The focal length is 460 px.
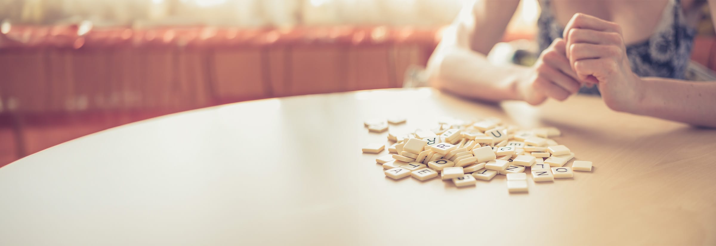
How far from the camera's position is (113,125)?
87.6 inches

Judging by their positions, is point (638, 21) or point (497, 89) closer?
point (497, 89)

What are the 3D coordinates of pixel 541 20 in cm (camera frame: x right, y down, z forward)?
(51, -29, 129)

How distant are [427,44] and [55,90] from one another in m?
1.73

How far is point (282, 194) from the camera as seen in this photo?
0.47 meters

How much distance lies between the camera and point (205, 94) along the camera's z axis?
2182 millimetres

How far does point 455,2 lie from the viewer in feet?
8.39

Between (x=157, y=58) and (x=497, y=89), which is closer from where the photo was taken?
(x=497, y=89)

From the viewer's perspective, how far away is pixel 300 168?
553mm

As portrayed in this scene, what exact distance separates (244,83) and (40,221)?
70.6 inches

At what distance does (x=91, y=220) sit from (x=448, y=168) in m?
0.37

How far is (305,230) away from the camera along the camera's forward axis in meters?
0.40

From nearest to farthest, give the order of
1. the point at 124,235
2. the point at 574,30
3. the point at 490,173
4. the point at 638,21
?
the point at 124,235, the point at 490,173, the point at 574,30, the point at 638,21

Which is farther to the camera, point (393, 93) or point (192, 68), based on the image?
point (192, 68)

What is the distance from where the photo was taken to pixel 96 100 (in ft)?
7.02

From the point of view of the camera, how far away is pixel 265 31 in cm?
229

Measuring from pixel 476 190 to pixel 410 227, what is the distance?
0.39 feet

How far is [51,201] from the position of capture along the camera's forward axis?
467 mm

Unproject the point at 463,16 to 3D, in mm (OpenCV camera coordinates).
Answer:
(289, -293, 1265)

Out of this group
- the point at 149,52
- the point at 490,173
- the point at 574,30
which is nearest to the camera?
the point at 490,173

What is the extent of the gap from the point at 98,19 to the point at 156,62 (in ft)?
1.63

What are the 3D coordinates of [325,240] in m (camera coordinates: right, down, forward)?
(-0.03, 0.10, 0.38)

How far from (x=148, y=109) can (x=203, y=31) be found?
1.48 feet
